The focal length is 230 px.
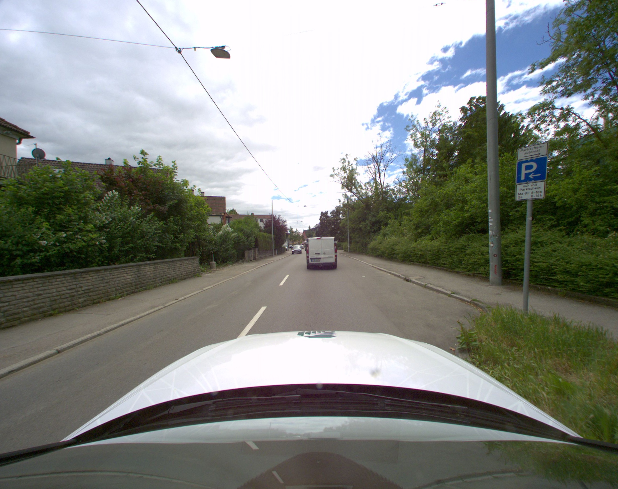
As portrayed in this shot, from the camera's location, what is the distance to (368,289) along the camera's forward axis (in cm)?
784

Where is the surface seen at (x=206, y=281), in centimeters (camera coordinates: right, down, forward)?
(-524, 184, 1135)

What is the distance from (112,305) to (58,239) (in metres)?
2.31

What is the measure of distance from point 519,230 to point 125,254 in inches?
533

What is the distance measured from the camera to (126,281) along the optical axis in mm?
7312

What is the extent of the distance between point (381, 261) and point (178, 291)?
46.0ft

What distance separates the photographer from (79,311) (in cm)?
575

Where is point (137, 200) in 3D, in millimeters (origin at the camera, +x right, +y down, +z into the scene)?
(-7154, -1704, 9399)

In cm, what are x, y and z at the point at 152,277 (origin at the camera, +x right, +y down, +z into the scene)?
(-591, 123, 850)

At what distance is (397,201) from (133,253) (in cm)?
2491

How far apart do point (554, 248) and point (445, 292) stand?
2.88 meters

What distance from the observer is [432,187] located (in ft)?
50.4

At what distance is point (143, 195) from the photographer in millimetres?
9773

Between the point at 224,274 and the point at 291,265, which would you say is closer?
the point at 224,274

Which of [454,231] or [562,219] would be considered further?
[454,231]

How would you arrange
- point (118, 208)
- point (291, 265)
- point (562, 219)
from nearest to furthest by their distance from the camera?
point (562, 219) < point (118, 208) < point (291, 265)

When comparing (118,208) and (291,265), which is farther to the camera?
(291,265)

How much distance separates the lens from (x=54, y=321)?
515cm

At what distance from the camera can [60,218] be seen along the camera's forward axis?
6744mm

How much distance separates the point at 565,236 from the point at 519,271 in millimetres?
2025

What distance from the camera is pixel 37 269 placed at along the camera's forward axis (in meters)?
5.91

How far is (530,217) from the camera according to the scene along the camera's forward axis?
8089 millimetres

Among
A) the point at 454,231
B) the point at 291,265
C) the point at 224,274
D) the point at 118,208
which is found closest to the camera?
the point at 118,208
